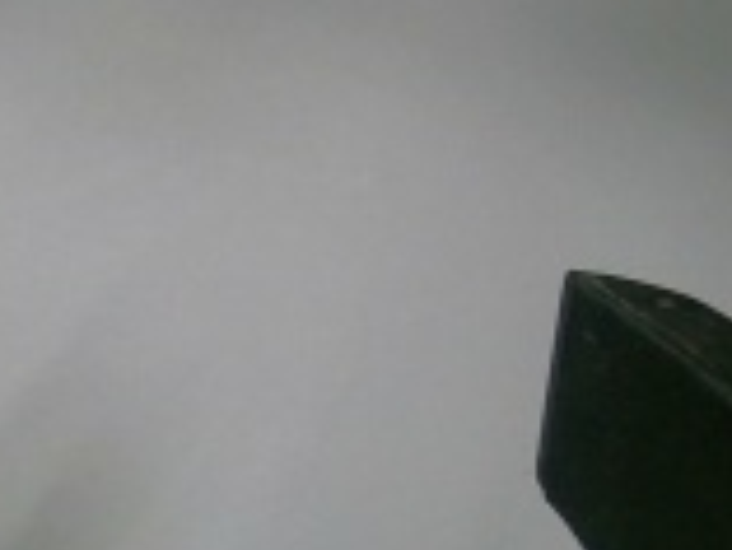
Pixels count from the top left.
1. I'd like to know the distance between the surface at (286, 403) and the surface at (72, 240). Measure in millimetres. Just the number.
50
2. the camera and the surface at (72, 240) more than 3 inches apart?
Yes
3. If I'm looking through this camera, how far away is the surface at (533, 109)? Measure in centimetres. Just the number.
26.3
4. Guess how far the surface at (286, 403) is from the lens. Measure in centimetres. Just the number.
18.5
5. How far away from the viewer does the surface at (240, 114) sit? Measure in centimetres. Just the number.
22.2
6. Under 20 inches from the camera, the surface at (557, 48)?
Yes
